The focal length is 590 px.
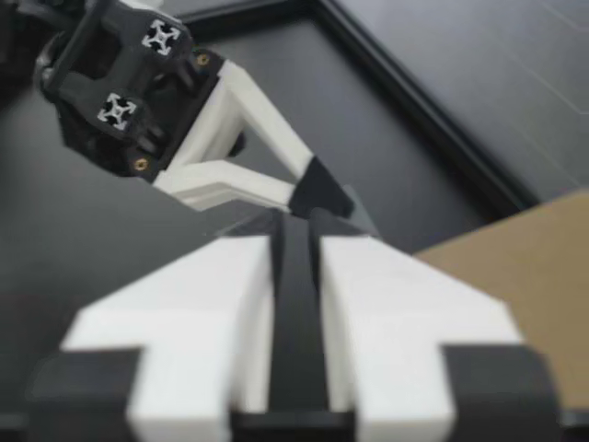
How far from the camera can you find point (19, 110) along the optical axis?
0.54 metres

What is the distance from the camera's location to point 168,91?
0.876ft

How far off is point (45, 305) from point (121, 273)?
0.185 ft

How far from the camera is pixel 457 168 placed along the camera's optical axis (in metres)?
0.52

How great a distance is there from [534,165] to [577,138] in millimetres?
61

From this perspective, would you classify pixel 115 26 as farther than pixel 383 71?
No

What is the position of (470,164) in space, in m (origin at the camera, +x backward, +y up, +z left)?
(-0.504, 0.056, -0.154)

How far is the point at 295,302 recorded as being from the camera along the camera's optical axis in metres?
0.42

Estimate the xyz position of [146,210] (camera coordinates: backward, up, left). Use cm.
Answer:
(-47.3, 1.5, 11.7)

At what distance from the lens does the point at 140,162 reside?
0.27 meters

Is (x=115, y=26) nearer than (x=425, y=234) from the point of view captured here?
Yes

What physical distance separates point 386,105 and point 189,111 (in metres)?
0.34

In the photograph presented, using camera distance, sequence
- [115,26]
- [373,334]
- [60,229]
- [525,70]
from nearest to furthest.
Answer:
[373,334] → [115,26] → [60,229] → [525,70]

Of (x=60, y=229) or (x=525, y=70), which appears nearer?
(x=60, y=229)

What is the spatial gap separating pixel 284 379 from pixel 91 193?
0.753 ft

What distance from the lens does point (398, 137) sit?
0.54 m

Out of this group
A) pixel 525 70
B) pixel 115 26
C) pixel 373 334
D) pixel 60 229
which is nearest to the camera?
pixel 373 334

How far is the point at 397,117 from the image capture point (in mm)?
556

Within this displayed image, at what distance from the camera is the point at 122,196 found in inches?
18.98

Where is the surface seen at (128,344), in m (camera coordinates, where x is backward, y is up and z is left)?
(-0.064, -0.013, 0.018)

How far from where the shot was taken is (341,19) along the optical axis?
2.003 ft

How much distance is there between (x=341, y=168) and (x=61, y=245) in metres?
0.24

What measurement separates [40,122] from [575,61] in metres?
0.53
